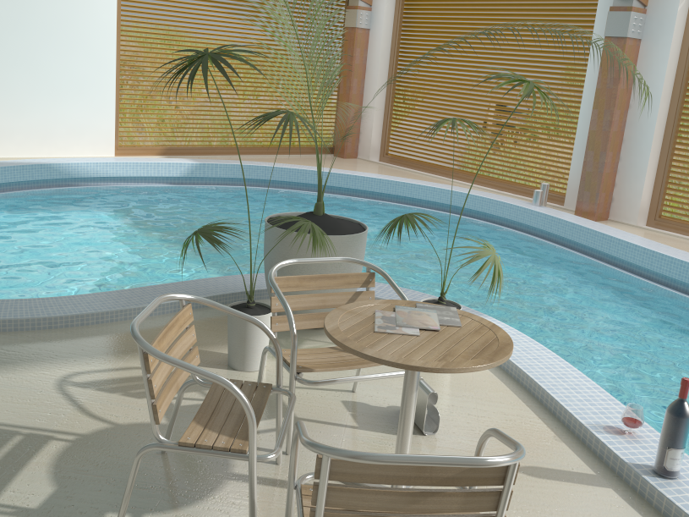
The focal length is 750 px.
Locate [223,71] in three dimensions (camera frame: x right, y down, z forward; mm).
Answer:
(-552, -853, 3405)

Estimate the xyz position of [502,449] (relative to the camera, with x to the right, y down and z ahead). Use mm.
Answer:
(726, 878, 3470)

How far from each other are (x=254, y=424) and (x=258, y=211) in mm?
7032

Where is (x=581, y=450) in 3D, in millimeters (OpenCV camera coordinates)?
(1105, 896, 3536)

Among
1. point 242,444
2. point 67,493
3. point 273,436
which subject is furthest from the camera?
point 273,436

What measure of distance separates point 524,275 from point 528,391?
3.52 m

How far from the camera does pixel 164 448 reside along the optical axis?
253 cm

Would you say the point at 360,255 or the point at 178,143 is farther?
the point at 178,143

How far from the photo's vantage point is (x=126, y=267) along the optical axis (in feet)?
21.4

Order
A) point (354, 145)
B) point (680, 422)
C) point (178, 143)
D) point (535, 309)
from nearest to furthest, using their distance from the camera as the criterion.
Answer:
point (680, 422), point (535, 309), point (354, 145), point (178, 143)

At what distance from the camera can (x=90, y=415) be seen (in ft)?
11.2

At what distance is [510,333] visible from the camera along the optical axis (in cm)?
478

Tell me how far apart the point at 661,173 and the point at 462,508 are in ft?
26.5

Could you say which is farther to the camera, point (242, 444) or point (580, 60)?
point (580, 60)

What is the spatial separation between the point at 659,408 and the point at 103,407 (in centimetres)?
333

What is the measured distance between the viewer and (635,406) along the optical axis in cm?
359

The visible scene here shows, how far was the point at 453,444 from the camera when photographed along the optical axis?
3.47 metres

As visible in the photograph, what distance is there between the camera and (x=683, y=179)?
9171 mm

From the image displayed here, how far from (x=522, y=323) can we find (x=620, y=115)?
421cm

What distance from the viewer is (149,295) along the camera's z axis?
15.9ft

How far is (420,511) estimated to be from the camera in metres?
2.03

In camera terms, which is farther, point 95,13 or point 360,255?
point 95,13

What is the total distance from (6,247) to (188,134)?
11857 millimetres
